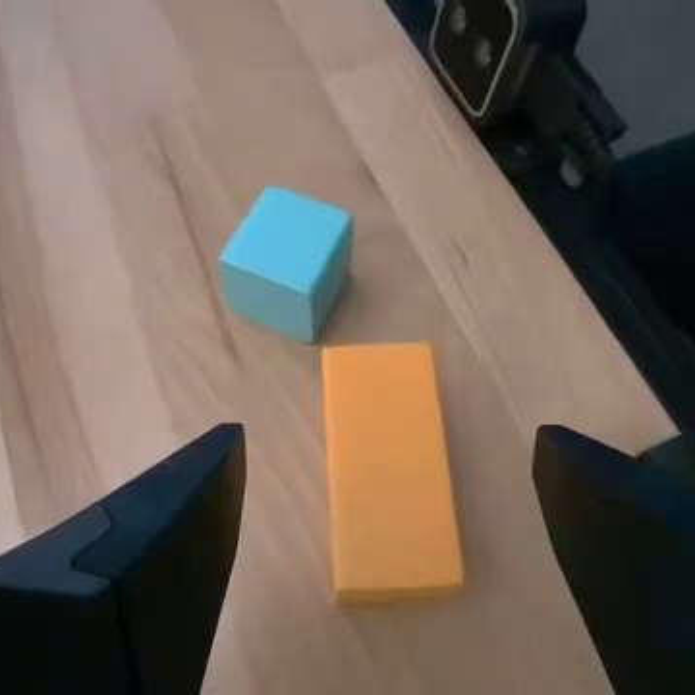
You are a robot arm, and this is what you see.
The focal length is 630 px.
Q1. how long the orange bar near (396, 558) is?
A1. Roughly 6.1 cm at its longest.

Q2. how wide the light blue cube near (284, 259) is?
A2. Around 3.5 cm across.

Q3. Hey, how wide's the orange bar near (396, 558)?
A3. roughly 2.8 cm

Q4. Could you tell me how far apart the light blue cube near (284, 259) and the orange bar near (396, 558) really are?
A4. Looks like 8.4 cm.

